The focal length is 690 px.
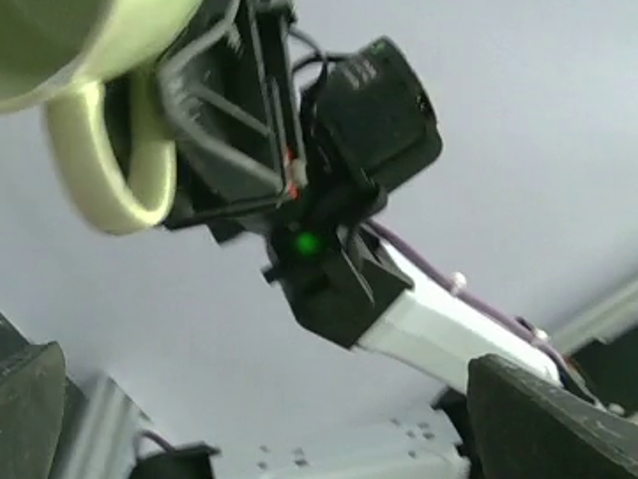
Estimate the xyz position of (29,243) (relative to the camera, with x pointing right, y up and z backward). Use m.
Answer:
(-0.320, -0.004, -0.743)

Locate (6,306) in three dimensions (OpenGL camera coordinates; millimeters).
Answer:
(-332, -71, -708)

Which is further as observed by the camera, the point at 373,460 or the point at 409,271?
the point at 373,460

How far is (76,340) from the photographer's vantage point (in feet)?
2.59

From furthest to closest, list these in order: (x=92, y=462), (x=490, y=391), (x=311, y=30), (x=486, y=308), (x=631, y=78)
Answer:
(x=631, y=78)
(x=311, y=30)
(x=92, y=462)
(x=486, y=308)
(x=490, y=391)

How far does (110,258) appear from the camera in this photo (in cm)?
76.3

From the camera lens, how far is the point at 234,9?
0.864ft

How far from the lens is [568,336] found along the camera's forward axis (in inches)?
33.39

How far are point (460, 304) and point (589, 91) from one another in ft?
1.39

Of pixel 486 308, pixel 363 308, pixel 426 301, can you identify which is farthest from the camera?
pixel 486 308

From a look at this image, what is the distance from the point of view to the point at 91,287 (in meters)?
0.77

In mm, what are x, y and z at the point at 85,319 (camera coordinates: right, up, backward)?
(-271, -92, -782)

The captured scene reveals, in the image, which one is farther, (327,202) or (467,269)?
(467,269)

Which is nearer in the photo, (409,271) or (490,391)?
(490,391)

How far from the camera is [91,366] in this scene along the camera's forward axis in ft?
2.64

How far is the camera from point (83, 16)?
0.722 feet

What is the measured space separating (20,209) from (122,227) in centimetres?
61.6

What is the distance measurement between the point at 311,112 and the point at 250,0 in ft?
0.28

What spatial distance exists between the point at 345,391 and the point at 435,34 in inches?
17.04

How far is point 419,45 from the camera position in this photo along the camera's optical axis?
735 mm

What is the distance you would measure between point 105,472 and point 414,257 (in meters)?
0.41

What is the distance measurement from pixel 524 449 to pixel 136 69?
5.91 inches

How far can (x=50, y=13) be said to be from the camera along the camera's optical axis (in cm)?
21.7
